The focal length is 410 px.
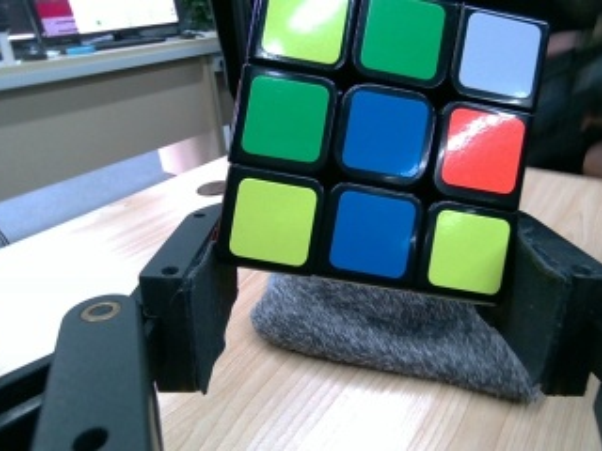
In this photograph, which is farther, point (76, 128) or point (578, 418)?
point (76, 128)

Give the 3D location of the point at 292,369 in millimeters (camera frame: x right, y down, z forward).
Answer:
(-5, 94, 265)

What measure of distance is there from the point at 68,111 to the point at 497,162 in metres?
1.695

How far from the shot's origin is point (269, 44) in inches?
3.41

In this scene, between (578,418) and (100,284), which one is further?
(100,284)

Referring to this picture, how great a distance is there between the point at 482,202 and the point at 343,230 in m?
0.031

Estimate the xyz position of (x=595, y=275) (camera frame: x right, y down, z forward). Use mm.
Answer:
(51, 9, 69)

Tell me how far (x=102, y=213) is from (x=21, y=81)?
1175mm

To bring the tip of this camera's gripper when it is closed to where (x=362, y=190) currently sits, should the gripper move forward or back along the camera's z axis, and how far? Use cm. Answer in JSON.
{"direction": "back", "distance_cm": 2.6}

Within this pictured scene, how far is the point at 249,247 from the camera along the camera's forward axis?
88 millimetres

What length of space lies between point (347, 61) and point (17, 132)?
1619 mm

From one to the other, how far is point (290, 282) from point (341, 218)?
211 mm

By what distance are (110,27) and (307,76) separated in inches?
86.67

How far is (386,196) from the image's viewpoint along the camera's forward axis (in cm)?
8.7

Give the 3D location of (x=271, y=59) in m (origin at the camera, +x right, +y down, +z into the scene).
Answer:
(-0.006, -0.035, 0.087)

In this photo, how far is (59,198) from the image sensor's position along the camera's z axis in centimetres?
161.9

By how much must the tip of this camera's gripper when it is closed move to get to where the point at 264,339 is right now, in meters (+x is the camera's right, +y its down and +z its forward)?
(-0.039, 0.073, 0.178)

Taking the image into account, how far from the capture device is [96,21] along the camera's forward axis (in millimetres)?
1858

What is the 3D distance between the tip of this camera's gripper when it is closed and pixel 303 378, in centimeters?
17.0

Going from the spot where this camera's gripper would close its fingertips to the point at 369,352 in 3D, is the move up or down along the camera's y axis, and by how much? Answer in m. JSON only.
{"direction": "down", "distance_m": 0.071}

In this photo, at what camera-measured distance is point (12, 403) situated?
0.068m

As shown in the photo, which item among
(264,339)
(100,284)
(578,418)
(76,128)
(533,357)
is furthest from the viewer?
(76,128)

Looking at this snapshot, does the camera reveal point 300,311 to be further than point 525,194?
No

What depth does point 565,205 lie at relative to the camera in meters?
0.426

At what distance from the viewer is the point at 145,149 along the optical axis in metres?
1.756

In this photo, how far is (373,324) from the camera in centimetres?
26.2

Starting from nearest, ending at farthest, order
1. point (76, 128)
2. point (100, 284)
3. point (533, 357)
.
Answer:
1. point (533, 357)
2. point (100, 284)
3. point (76, 128)
